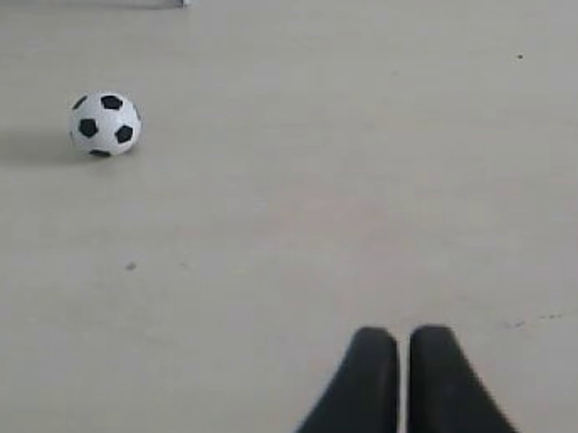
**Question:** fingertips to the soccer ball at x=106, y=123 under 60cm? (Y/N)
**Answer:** Y

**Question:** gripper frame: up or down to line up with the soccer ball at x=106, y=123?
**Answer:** down

